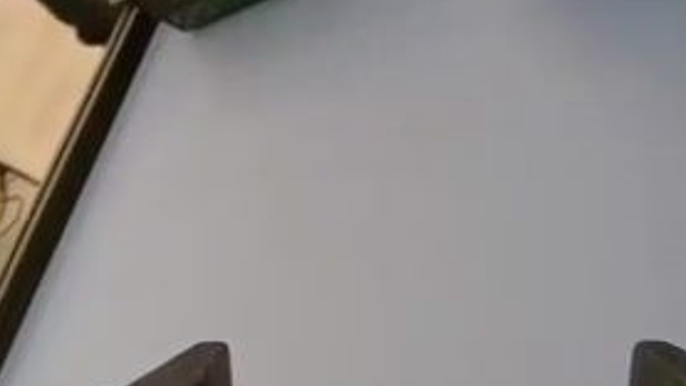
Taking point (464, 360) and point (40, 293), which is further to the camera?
point (40, 293)

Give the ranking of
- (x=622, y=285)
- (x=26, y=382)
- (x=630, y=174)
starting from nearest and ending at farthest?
(x=622, y=285)
(x=630, y=174)
(x=26, y=382)

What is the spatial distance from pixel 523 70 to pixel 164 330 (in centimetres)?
21.5

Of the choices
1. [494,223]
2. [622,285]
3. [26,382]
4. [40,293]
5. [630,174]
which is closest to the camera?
[622,285]

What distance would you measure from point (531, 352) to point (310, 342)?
0.336ft

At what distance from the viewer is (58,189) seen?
0.52 m

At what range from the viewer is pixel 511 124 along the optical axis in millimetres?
338

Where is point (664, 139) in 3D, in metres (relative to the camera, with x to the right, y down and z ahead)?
(0.117, -0.019, 0.288)

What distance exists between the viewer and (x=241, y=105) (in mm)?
472

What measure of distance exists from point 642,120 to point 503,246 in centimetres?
7.0

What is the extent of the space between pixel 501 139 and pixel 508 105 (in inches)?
0.70

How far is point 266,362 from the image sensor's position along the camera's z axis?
350 mm

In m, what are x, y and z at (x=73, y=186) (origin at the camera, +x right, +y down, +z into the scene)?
(-0.175, -0.003, 0.529)

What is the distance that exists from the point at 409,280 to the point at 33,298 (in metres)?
0.28

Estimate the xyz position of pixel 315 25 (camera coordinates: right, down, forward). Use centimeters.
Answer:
(-1.5, -9.5, 46.8)

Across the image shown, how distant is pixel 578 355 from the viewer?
10.37 inches

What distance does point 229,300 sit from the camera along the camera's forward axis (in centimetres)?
38.6

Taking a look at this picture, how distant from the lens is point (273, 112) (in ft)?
1.47

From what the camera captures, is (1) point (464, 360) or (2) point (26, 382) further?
(2) point (26, 382)

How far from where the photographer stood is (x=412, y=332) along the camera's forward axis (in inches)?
12.23

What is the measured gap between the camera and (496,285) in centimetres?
29.9
